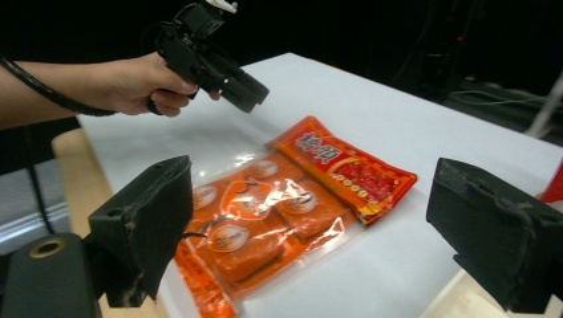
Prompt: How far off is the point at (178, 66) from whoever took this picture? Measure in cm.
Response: 31.0 cm

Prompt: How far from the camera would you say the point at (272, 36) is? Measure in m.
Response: 1.501 m

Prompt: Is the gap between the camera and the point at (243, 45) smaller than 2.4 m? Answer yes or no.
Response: Yes

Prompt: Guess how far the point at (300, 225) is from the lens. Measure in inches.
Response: 10.9 in

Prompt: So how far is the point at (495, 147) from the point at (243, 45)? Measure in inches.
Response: 49.3 in

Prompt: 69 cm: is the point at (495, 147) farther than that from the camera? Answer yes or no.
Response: No

